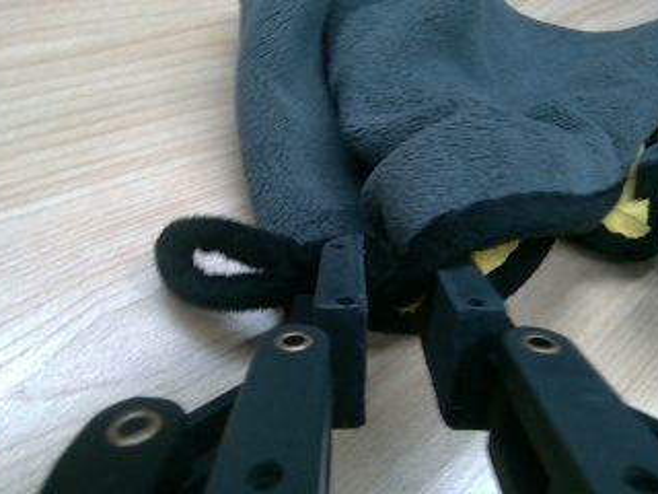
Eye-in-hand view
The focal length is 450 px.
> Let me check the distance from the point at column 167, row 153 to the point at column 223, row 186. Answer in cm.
The distance is about 2.4 cm.
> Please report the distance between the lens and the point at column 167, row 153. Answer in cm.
Estimated at 16.0 cm.
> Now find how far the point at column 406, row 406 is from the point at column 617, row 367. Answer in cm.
About 8.1 cm.
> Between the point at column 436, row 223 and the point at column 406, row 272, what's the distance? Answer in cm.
It's about 1.3 cm.
